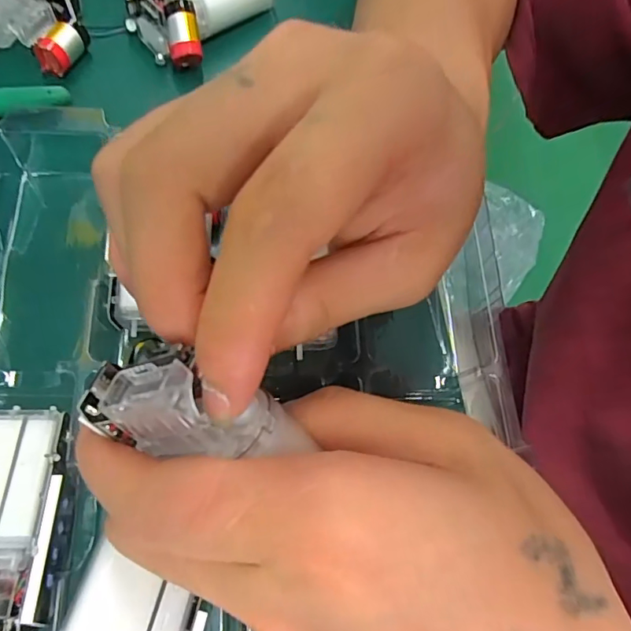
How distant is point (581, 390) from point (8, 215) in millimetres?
329

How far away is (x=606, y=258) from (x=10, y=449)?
0.297 meters

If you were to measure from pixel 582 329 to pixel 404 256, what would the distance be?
0.204m

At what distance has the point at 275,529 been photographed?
8.7 centimetres

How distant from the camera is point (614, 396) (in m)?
0.275

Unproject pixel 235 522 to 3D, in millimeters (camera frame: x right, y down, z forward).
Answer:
(-16, 42, 88)

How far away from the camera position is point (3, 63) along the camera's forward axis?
0.288 metres

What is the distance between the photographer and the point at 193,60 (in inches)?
11.03

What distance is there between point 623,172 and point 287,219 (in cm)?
23.8

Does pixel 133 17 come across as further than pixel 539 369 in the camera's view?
No

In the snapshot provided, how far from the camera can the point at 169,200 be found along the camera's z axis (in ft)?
0.328

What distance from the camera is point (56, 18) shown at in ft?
0.905

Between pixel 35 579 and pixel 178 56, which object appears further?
pixel 178 56

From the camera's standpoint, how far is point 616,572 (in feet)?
0.818

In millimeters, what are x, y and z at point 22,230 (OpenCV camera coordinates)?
(-155, -42, 243)

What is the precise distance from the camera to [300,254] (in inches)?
3.80

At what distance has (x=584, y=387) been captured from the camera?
29.0 centimetres

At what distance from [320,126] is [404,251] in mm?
46

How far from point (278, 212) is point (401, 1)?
0.181m

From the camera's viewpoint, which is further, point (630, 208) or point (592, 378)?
point (592, 378)

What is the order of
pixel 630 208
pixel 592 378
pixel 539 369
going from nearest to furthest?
pixel 630 208 < pixel 592 378 < pixel 539 369

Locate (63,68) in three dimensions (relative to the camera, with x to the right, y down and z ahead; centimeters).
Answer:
(-14.0, -13.1, 27.1)

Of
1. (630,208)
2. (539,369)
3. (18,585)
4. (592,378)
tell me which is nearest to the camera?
(18,585)
